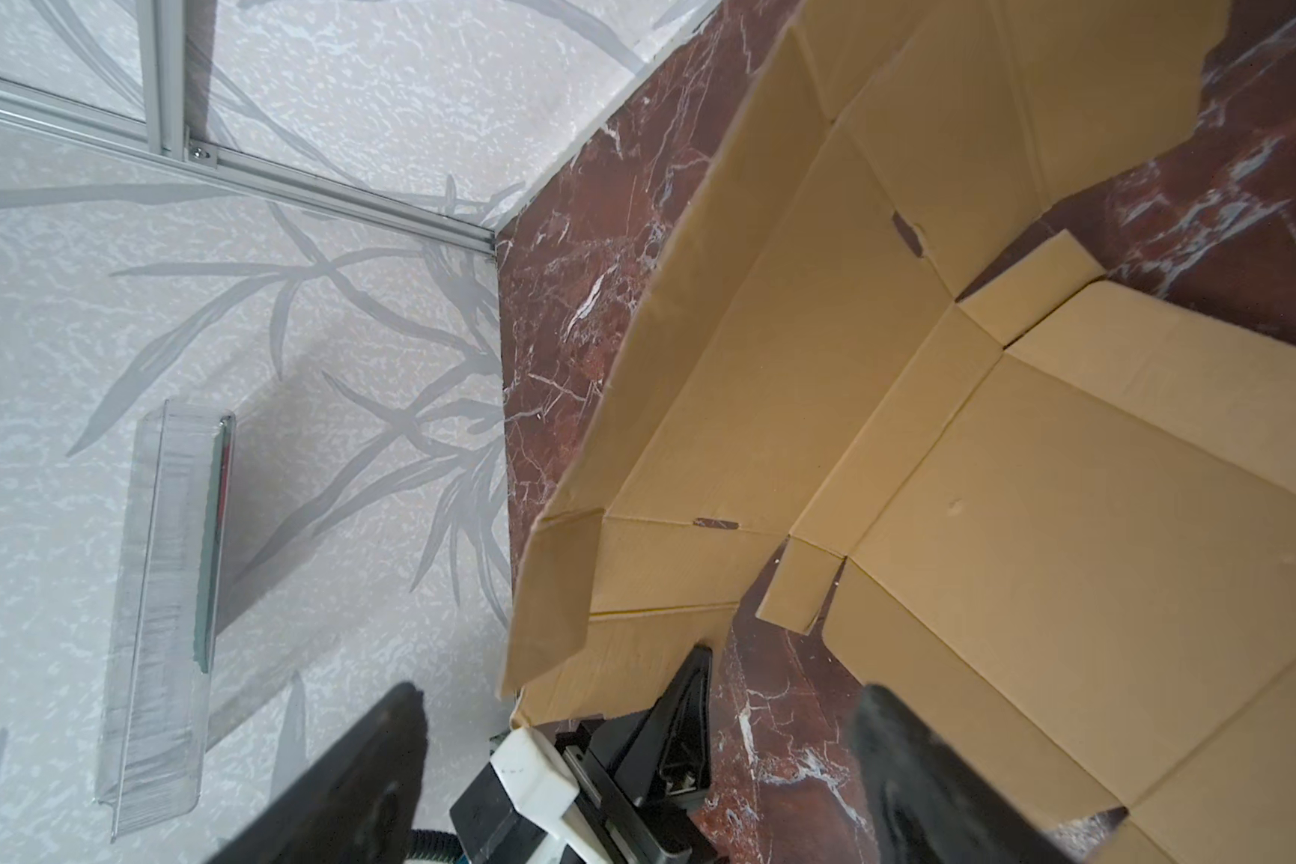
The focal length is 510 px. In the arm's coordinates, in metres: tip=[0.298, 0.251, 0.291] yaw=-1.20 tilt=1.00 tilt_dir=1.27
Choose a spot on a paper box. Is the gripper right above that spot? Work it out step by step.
Paper box: pixel (1060, 510)
Where the gripper would land: (1038, 554)
Gap right in the image ≈ 0.011 m
Gap up in the image ≈ 0.022 m
Image right, in the arm's axes = (cos(yaw), sin(yaw)) = (cos(-1.20), sin(-1.20)) = (0.362, -0.932)
Image up, in the arm's axes = (-sin(yaw), cos(yaw)) = (0.932, 0.362)
Move = gap right × image right + gap up × image up = 0.011 × (0.362, -0.932) + 0.022 × (0.932, 0.362) = (0.024, -0.002) m
Target = tip + move = (0.298, 0.251) + (0.024, -0.002) = (0.322, 0.249) m
Length of the move = √(0.024² + (-0.002)²) = 0.024 m
Lined up (within 0.02 m)? 0.024 ≥ 0.02, so no
